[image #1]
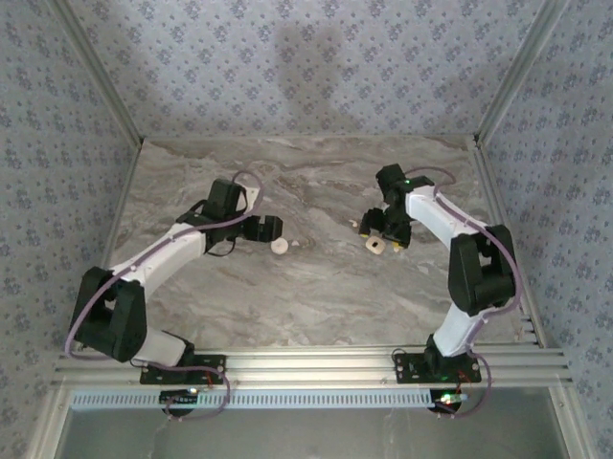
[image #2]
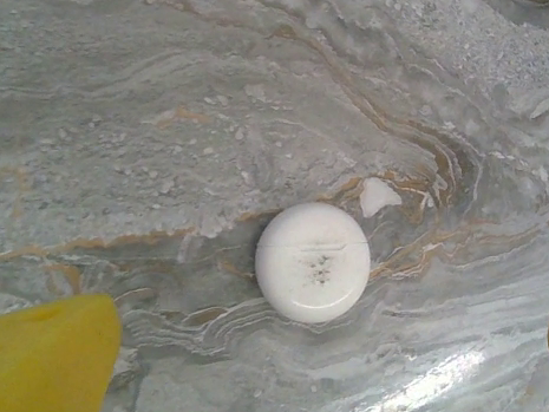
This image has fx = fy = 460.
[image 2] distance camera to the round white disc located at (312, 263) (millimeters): 187
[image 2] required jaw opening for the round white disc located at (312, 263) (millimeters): 48
